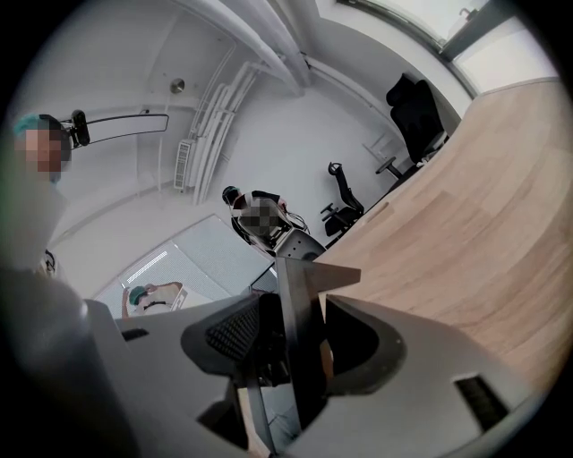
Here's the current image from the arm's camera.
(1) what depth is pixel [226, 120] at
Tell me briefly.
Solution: 188 cm, roughly.
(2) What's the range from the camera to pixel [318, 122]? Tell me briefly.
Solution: Estimated at 180 cm.
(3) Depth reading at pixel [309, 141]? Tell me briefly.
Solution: 198 cm, roughly.
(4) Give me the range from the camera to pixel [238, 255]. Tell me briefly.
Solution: Maybe 277 cm.
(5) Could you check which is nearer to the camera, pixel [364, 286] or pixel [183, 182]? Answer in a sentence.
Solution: Pixel [364, 286] is nearer.
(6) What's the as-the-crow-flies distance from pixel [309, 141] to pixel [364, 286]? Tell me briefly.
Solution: Just about 231 cm.
